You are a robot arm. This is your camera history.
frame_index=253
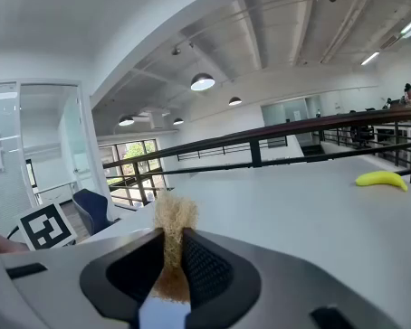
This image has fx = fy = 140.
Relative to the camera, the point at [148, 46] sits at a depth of 1.2 meters.
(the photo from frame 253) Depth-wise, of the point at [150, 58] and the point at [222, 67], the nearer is the point at [150, 58].
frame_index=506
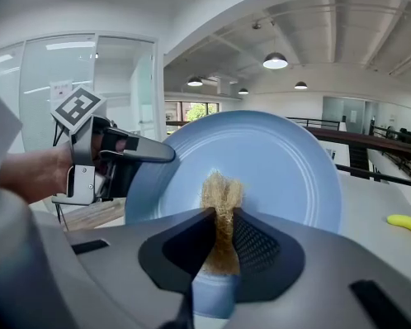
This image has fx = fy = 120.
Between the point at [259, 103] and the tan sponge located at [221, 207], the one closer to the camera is the tan sponge located at [221, 207].
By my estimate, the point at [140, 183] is 0.2 meters from the camera.
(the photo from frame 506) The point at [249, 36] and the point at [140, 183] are 4.9 meters apart.
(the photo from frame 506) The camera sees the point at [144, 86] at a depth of 2.0 meters.
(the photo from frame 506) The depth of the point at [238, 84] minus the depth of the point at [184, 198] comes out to 6.1 meters.
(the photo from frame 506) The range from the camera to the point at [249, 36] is 2.5 meters.
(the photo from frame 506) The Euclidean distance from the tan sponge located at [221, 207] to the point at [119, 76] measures 2.5 meters.
